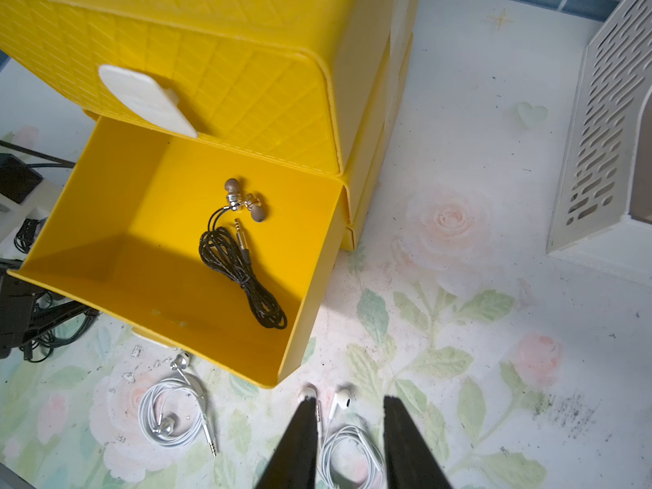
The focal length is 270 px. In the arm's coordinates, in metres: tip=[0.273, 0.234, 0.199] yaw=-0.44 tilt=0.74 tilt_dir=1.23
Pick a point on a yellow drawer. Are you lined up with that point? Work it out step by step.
Yellow drawer: at (115, 250)
Spot straight below the gripper: (360, 362)
Error right in the picture ≈ -0.203 m
Error up in the picture ≈ 0.087 m
Picture right, in the arm's axes = (cos(yaw), sin(yaw)) = (cos(-0.44), sin(-0.44)) = (0.905, -0.426)
Picture up, in the arm's axes = (-sin(yaw), cos(yaw)) = (0.426, 0.905)
Move = error right × picture right + error up × picture up = -0.203 × (0.905, -0.426) + 0.087 × (0.426, 0.905) = (-0.147, 0.165) m
New position = tip + move = (0.273, 0.234) + (-0.147, 0.165) = (0.126, 0.399) m
Distance to move = √((-0.147)² + 0.165²) = 0.221 m
Lined up (within 0.02 m)? 0.221 ≥ 0.02, so no
